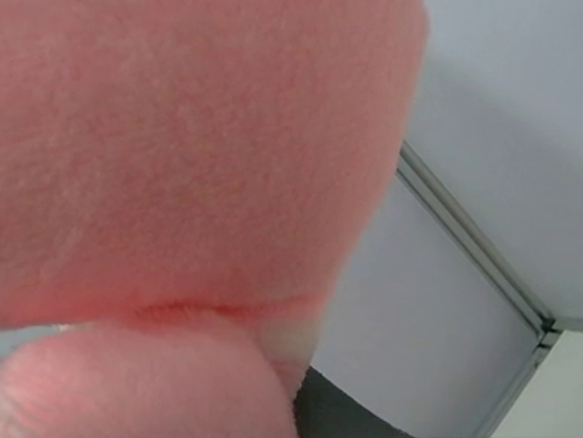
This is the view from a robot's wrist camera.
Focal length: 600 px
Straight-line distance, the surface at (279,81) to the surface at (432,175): 82.9 cm.
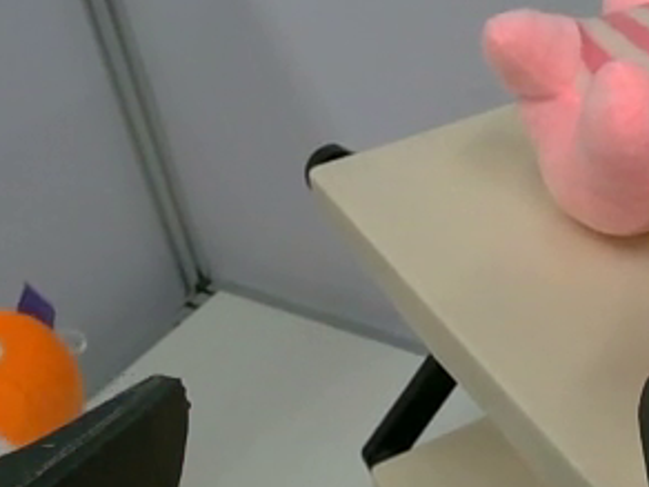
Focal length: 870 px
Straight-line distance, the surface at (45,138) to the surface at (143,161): 12.7 cm.
